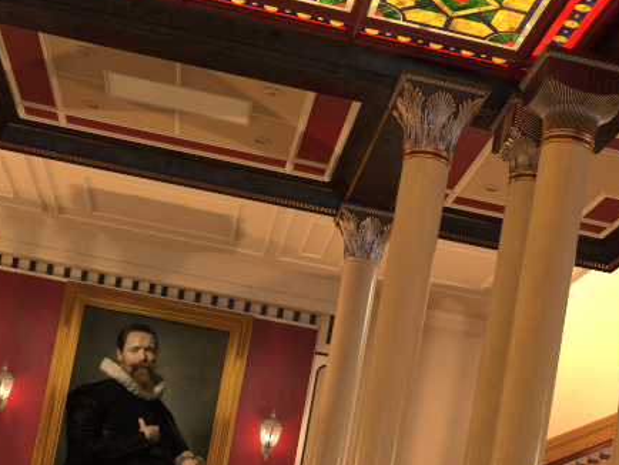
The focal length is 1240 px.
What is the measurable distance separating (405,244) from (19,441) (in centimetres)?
890

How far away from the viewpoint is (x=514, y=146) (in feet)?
31.4

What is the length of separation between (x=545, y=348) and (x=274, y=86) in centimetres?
384

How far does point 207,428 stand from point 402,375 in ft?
26.9

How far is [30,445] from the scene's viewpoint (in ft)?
53.9

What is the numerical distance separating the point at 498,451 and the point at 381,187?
428 cm

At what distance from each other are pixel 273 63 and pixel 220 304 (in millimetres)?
7863

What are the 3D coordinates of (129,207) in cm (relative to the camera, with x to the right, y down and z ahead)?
(-218, -26, 1552)

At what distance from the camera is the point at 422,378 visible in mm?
17526

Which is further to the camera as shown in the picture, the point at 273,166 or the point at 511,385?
the point at 273,166

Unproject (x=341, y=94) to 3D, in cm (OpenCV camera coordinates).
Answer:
(24, -104, 1010)

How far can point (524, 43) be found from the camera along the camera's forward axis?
935 centimetres

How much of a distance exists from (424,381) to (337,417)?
565 centimetres

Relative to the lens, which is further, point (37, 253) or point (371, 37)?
point (37, 253)

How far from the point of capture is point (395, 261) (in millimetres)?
9234

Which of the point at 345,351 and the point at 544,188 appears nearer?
the point at 544,188

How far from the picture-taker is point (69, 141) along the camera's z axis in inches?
508

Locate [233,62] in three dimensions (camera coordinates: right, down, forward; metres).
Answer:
(-0.59, -1.24, 9.89)

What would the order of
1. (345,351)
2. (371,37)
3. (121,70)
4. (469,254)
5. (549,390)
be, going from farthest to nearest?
(469,254) → (345,351) → (121,70) → (371,37) → (549,390)

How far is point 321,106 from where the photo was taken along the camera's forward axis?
11200 millimetres

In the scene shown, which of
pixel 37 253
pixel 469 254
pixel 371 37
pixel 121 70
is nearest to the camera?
pixel 371 37

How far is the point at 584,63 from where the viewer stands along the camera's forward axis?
342 inches

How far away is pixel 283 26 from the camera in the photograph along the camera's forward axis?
9722 millimetres
